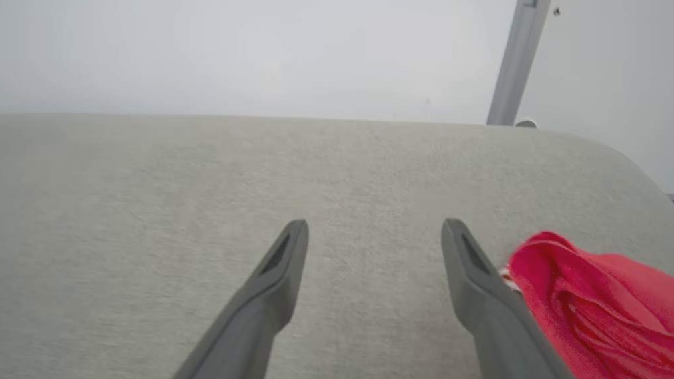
Q1. Give me the depth of the garment @ (x=646, y=325). Use m. Roughly is fine. Tell me briefly.
A1. The garment @ (x=646, y=325) sits 0.13 metres from the camera.

Q2. How far does the spot at pixel (x=598, y=273) lie from the point of view of this shot, in m? Roughly is fine. Use a full sentence.
A2. The range from the camera to the spot at pixel (x=598, y=273) is 0.14 metres.

Q3. The spot at pixel (x=20, y=20) is how far from the camera, in m? Roughly is fine. Use a full sentence.
A3. The distance between the lens and the spot at pixel (x=20, y=20) is 0.52 metres.

Q4. So how far away from us is the spot at pixel (x=106, y=120) in this picture, in m? Roughly is fine. Use a full sentence.
A4. Measured from the camera, the spot at pixel (x=106, y=120) is 0.38 metres away.

Q5. Roughly how much farther back than the spot at pixel (x=73, y=366) is the spot at pixel (x=85, y=223), in m? Roughly is fine. Use a full sentence.
A5. Behind the spot at pixel (x=73, y=366), at a greater camera distance, sits the spot at pixel (x=85, y=223), by 0.07 metres.

Q6. Please estimate how far the garment @ (x=646, y=325) lies from the spot at pixel (x=106, y=120). Use m. Roughly is fine. Use a full sentence.
A6. The actual distance between the garment @ (x=646, y=325) and the spot at pixel (x=106, y=120) is close to 0.49 metres.

